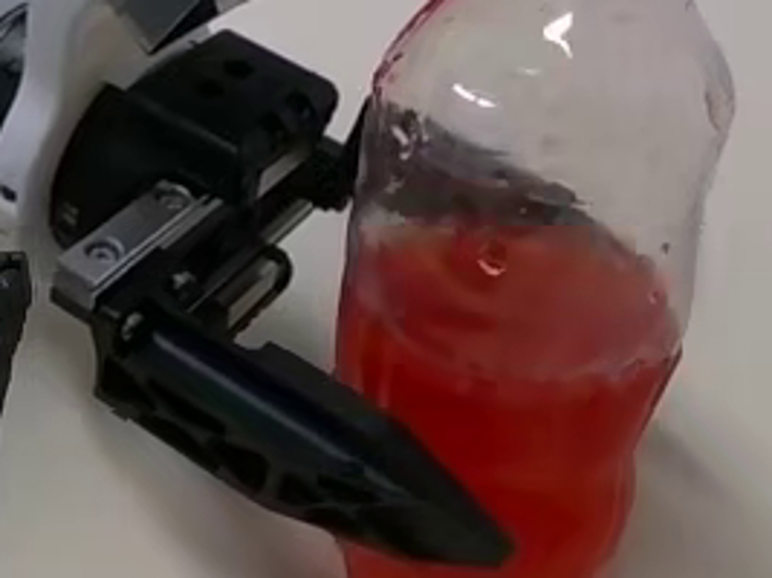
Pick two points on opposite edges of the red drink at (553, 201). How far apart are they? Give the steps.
Real size ≈ 5.5 cm
Edges: (359, 160), (698, 233)
Size in the image = √((698 - 359)² + (233 - 160)²) = 347 px
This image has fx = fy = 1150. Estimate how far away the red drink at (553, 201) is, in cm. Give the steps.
Depth = focal length · real size / size in the image = 1150 · 5.5 / 347 = 18.2 cm
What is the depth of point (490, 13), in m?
0.17
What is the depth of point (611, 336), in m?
0.18
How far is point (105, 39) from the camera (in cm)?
21.1
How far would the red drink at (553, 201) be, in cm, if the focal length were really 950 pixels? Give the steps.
Depth = focal length · real size / size in the image = 950 · 5.5 / 347 = 15.1 cm
